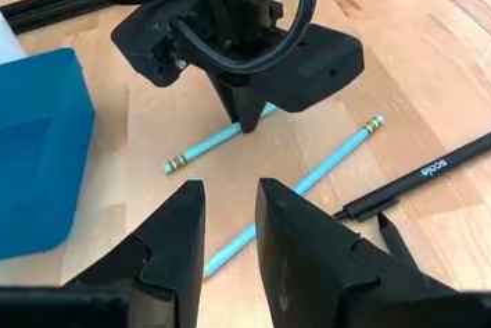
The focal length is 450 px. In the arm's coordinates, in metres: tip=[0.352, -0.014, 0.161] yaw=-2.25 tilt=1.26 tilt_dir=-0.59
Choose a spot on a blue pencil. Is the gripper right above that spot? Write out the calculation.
Blue pencil: at (219, 260)
Where the gripper would land: below the image
Offset right in the image ≈ -0.037 m
Offset up in the image ≈ 0.097 m
Image right, in the arm's axes = (cos(yaw), sin(yaw)) = (cos(-2.25), sin(-2.25)) = (-0.628, -0.778)
Image up, in the arm's axes = (-sin(yaw), cos(yaw)) = (0.778, -0.628)
Move = offset right × image right + offset up × image up = -0.037 × (-0.628, -0.778) + 0.097 × (0.778, -0.628) = (0.099, -0.032) m
New position = tip + move = (0.352, -0.014) + (0.099, -0.032) = (0.451, -0.046) m
Distance to move = √(0.099² + (-0.032)²) = 0.104 m
Lined up (within 0.02 m)? 0.104 ≥ 0.02, so no
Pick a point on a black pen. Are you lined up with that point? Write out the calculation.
Black pen: at (379, 199)
Where the gripper would land: below the image
Offset right in the image ≈ 0.070 m
Offset up in the image ≈ 0.121 m
Image right, in the arm's axes = (cos(yaw), sin(yaw)) = (cos(-2.25), sin(-2.25)) = (-0.628, -0.778)
Image up, in the arm's axes = (-sin(yaw), cos(yaw)) = (0.778, -0.628)
Move = offset right × image right + offset up × image up = 0.070 × (-0.628, -0.778) + 0.121 × (0.778, -0.628) = (0.050, -0.130) m
New position = tip + move = (0.352, -0.014) + (0.050, -0.130) = (0.402, -0.144) m
Distance to move = √(0.050² + (-0.130)²) = 0.139 m
Lined up (within 0.02 m)? 0.139 ≥ 0.02, so no
